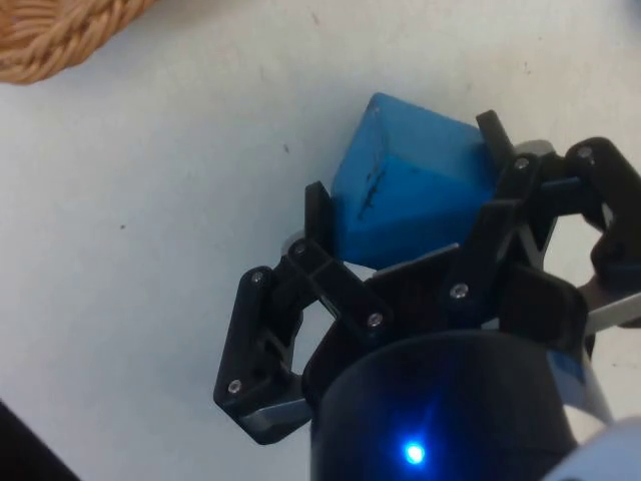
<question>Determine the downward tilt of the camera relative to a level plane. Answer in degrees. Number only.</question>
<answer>52</answer>
